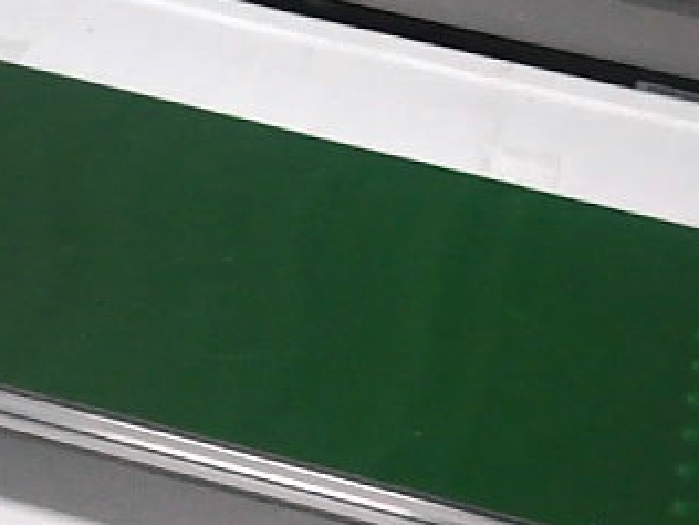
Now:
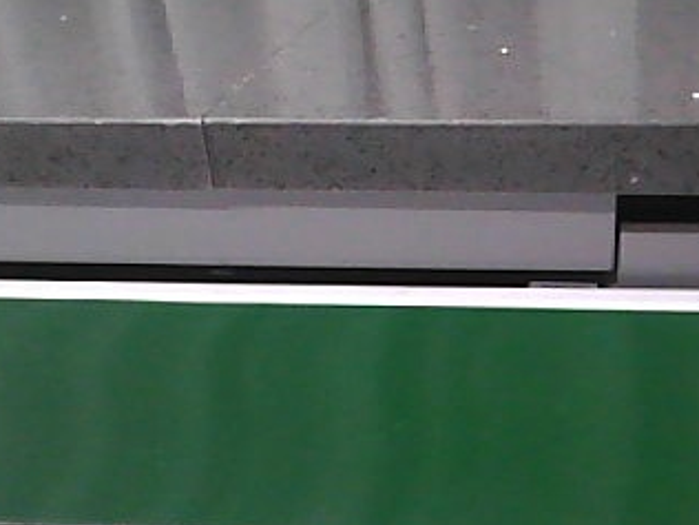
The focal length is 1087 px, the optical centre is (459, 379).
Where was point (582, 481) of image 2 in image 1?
[641, 466]
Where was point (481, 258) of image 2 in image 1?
[592, 47]
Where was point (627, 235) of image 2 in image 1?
out of view
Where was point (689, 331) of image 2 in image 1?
out of view
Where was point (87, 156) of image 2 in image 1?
out of view
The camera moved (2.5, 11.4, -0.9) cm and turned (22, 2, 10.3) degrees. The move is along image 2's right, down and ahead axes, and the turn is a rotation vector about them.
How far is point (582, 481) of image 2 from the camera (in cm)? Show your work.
Same point in image 1: (641, 466)
Lens distortion: small
Corrected for the turn = (641, 466) rotated by (-22, -2, -10.3) degrees = (673, 882)
Shift in y = 882 − 481 = 401 px
Pixels from centre = 882 − 379 = 503 px
Depth = (focal length × move down − pixels from centre × move ahead) / shift = (1087 × 11.4 − 503 × (-0.9)) / 401 = (12391.8 − (-452.7)) / 401 = 12844.5 / 401 = 32.0 cm
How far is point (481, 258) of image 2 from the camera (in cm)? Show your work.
Same point in image 1: (592, 47)
Lens distortion: small
Corrected for the turn = (592, 47) rotated by (-22, -2, -10.3) degrees = (527, 459)
Shift in y = 459 − 258 = 201 px
Pixels from centre = 459 − 379 = 80 px
Depth = (focal length × move down − pixels from centre × move ahead) / shift = (1087 × 11.4 − 80 × (-0.9)) / 201 = (12391.8 − (-72)) / 201 = 12463.8 / 201 = 62.0 cm
